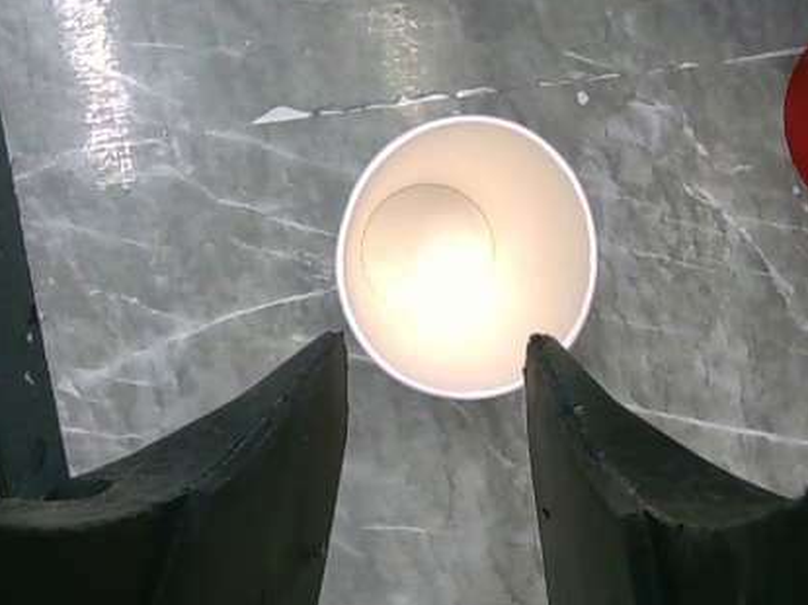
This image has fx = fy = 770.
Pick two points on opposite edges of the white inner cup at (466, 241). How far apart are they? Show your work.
Actual span ≈ 9.1 cm
Opposite edges: (466, 118), (466, 399)
Span in pixels = 399 - 118 = 281 px
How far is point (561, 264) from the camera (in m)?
0.279
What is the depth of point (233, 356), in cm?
34.1
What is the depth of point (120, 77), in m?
0.329
